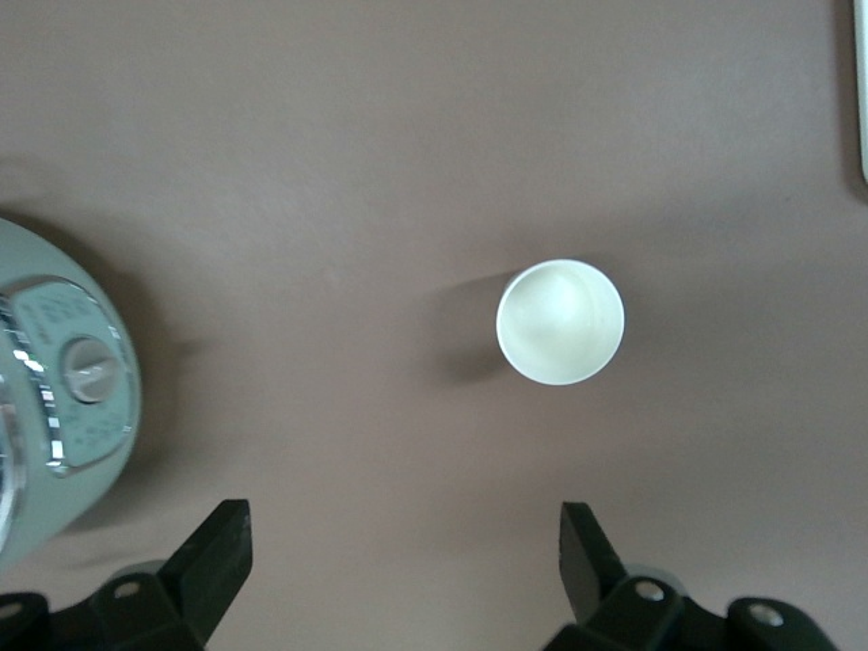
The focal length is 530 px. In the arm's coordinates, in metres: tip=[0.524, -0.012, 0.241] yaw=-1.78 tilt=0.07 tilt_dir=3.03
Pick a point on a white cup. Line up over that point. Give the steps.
White cup: at (562, 308)
Going straight down, the gripper lands at: (422, 360)
Gap right in the image ≈ 0.105 m
Gap up in the image ≈ 0.040 m
Image right, in the arm's axes = (cos(yaw), sin(yaw)) = (cos(-1.78), sin(-1.78)) = (-0.208, -0.978)
Image up, in the arm's axes = (-sin(yaw), cos(yaw)) = (0.978, -0.208)
Move = gap right × image right + gap up × image up = 0.105 × (-0.208, -0.978) + 0.040 × (0.978, -0.208) = (0.017, -0.111) m
Target = tip + move = (0.524, -0.012) + (0.017, -0.111) = (0.541, -0.123) m
Length of the move = √(0.017² + (-0.111)²) = 0.112 m
Lined up before moving (within 0.02 m)? 0.112 ≥ 0.02, so no
